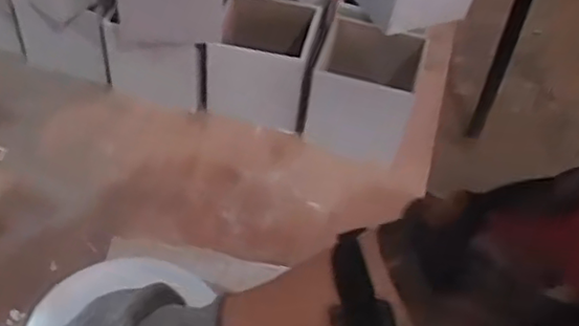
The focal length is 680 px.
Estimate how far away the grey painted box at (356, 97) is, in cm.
79.3
